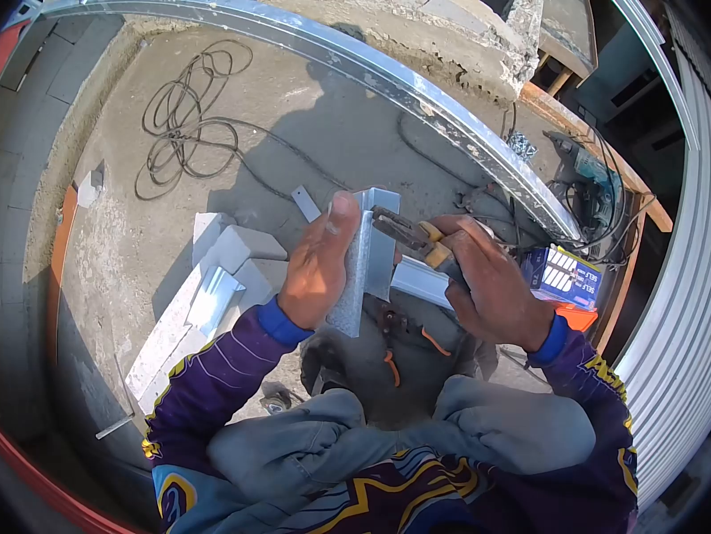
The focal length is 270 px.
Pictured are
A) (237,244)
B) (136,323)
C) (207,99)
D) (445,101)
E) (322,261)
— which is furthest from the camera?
(136,323)

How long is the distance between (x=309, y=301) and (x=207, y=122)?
2.576 ft

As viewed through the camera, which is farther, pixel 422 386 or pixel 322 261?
pixel 422 386

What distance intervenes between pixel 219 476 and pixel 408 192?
2.088 ft

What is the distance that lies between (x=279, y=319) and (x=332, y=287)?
0.191 ft

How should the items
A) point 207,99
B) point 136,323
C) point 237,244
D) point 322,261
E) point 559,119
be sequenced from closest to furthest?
point 322,261, point 237,244, point 559,119, point 207,99, point 136,323

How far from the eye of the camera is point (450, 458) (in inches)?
10.92

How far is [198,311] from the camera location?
0.472m

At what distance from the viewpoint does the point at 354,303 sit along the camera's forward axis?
0.246 metres

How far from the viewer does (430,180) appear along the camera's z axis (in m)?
0.611

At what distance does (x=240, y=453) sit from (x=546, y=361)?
1.097 ft

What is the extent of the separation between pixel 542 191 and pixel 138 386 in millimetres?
1055

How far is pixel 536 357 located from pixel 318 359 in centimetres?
48.1

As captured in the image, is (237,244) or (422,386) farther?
(422,386)

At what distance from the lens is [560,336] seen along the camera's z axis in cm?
22.6

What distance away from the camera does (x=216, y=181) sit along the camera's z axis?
2.235ft

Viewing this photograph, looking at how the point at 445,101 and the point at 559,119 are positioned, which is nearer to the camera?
the point at 445,101

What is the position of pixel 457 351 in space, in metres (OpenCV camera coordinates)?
(0.241, 0.200, 0.589)

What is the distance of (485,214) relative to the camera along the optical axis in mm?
589

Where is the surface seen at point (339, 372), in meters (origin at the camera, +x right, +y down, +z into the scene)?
(-0.037, 0.245, 0.605)

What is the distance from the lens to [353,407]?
50.1 centimetres

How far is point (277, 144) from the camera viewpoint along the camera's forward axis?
0.658m

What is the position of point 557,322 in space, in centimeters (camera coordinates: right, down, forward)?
(22.5, 6.2, 23.7)
